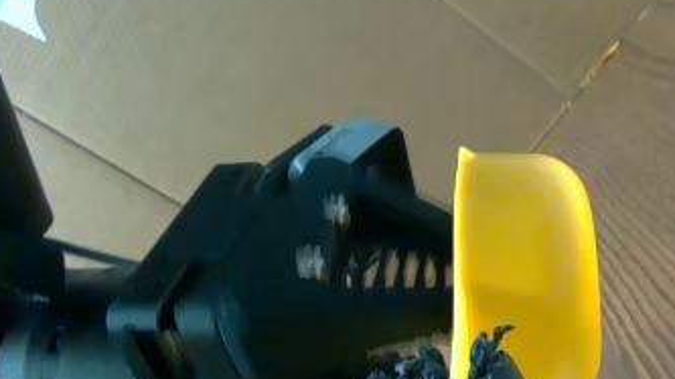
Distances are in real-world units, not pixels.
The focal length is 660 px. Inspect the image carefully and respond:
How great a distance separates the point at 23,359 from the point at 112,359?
2.7cm

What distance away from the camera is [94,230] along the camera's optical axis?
85.4 centimetres

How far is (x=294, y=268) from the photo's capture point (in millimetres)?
159

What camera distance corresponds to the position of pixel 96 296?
7.54 inches

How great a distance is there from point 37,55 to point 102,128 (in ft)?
0.333

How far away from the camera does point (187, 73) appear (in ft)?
2.541

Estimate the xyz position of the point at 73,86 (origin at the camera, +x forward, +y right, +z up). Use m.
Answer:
(0.786, -0.290, 0.117)

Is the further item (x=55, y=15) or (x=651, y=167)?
(x=55, y=15)

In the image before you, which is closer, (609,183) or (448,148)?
(609,183)

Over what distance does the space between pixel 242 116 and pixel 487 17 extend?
0.306 meters

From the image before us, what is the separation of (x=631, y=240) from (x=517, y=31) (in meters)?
0.320

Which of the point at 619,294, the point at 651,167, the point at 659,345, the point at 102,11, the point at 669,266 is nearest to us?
the point at 659,345

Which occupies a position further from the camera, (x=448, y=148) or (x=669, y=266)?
(x=448, y=148)

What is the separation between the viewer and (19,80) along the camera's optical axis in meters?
0.787

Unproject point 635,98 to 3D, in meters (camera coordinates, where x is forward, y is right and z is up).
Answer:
(0.630, 0.303, 0.093)

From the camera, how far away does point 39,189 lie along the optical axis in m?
0.204

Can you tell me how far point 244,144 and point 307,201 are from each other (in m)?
0.641

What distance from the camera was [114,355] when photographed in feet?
0.590

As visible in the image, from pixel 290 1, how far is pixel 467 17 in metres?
0.198

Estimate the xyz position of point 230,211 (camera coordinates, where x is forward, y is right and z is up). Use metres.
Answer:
(0.169, -0.026, -0.005)

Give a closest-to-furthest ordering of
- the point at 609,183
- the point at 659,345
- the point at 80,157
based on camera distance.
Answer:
1. the point at 659,345
2. the point at 609,183
3. the point at 80,157

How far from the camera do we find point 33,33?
0.766 m

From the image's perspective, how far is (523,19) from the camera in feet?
2.396
